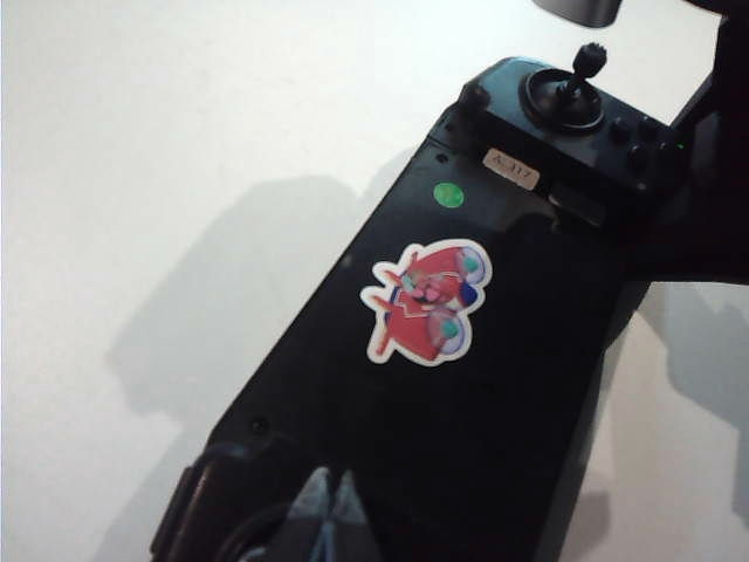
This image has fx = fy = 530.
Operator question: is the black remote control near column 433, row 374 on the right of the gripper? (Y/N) Y
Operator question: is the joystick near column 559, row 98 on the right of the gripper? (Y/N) Y
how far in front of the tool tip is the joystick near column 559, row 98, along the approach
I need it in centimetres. 12.9 cm
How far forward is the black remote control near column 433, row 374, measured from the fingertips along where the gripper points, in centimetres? 4.8 cm
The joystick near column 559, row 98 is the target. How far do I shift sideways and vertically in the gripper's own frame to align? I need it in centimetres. 6.9 cm right, then 4.5 cm up
